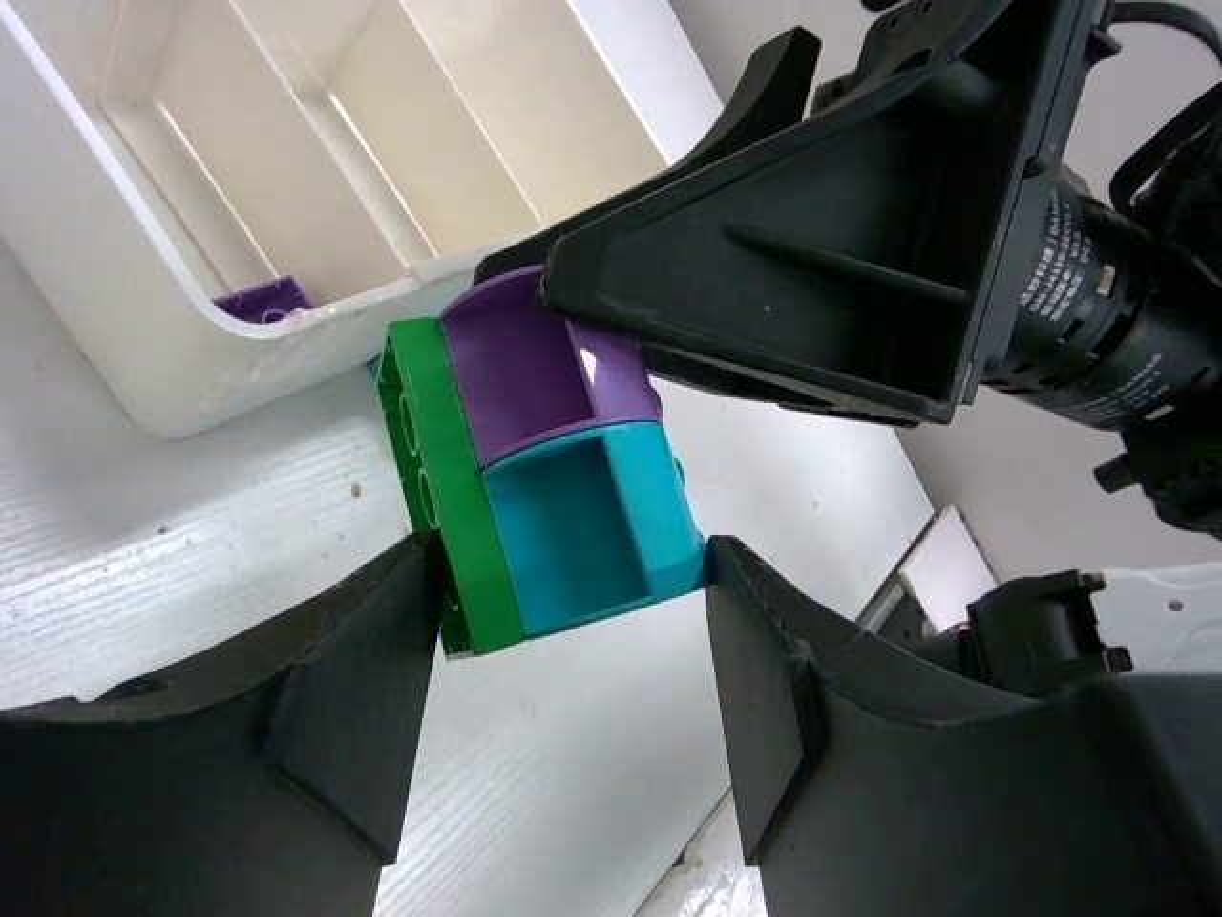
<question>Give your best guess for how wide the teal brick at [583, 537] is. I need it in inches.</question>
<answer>My estimate is 1.3 inches.</answer>
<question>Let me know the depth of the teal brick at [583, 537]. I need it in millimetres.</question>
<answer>That's 130 millimetres.</answer>
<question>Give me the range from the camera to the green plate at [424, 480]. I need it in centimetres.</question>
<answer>It's roughly 13.5 centimetres from the lens.</answer>
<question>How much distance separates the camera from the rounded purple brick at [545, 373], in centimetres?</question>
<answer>13.1 centimetres.</answer>
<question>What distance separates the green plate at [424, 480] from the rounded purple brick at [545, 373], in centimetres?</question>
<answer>About 2.9 centimetres apart.</answer>
